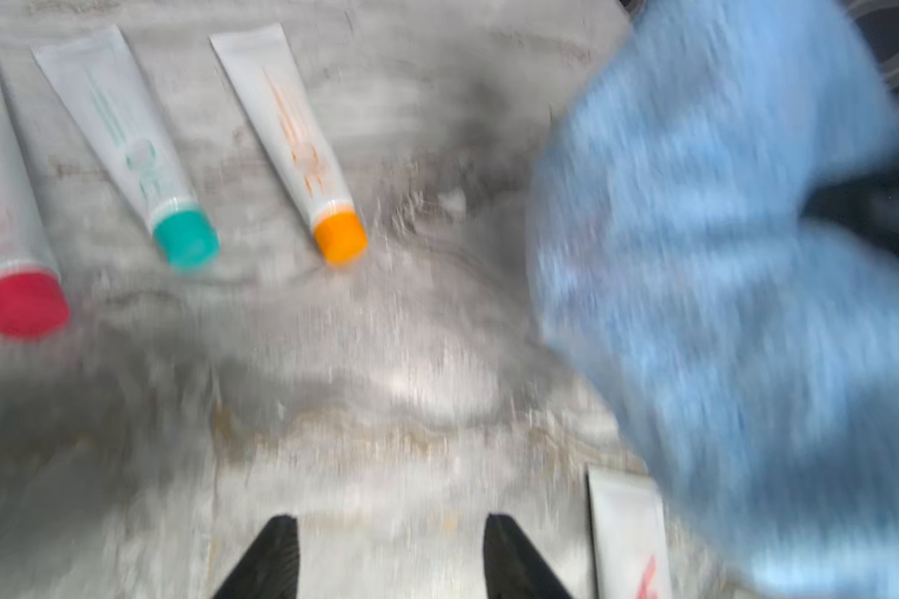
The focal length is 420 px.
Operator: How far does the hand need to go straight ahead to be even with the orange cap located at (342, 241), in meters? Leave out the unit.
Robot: 0.162
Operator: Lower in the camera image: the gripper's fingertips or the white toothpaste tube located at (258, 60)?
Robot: The gripper's fingertips.
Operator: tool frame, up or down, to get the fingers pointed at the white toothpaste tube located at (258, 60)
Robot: up
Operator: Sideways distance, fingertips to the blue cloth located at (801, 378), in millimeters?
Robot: 134 right
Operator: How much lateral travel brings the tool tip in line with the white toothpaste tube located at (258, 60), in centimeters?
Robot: 9.6 left
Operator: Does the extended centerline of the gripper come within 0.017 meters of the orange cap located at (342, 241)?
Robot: No.
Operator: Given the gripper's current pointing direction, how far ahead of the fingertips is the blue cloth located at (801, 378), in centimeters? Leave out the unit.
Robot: 5.3
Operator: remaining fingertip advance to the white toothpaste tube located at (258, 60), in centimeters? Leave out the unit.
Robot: 27.1
